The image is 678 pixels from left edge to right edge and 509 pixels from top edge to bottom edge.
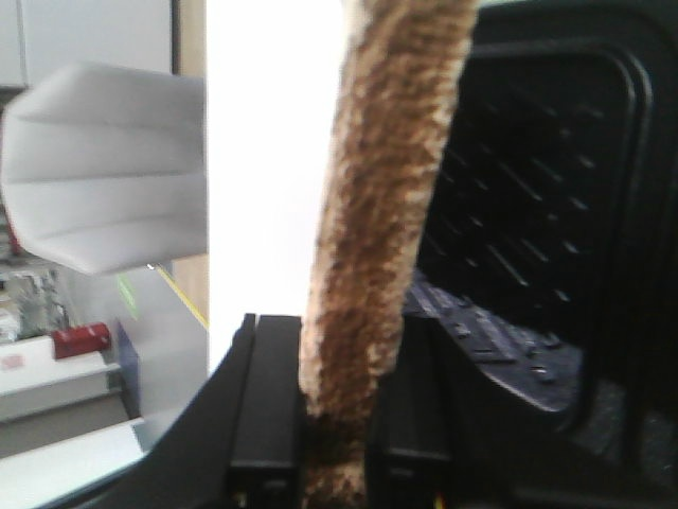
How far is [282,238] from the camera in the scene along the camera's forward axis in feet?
1.31

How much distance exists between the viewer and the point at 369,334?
0.09 metres

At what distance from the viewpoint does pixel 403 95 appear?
7.4cm

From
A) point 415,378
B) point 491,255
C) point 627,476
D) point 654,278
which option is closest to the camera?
point 627,476

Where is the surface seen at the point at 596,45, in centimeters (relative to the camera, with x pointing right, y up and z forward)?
(6.0, 4.4, 12.3)

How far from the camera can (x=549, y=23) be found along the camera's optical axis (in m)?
0.13

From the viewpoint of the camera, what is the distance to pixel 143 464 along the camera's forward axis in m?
0.07

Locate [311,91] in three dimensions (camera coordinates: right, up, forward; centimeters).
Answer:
(-1.8, 9.1, 34.2)

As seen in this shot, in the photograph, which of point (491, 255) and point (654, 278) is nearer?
point (654, 278)

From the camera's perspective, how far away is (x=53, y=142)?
1.23 metres

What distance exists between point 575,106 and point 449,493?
9.8cm

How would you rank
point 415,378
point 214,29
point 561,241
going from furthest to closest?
point 214,29, point 561,241, point 415,378

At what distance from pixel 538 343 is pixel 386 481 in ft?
0.28

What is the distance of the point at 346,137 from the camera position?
3.00 inches

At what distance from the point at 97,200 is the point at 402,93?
1.34 metres

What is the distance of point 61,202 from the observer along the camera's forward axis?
1.25 m

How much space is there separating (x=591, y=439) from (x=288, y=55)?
30.7 centimetres

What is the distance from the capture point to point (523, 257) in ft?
0.49

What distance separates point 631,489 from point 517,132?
0.336ft

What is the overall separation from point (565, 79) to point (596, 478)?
0.10 metres

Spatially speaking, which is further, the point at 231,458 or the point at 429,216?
the point at 429,216

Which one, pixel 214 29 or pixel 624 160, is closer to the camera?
pixel 624 160

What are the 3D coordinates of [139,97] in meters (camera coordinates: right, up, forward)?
(-0.470, 0.314, 1.226)
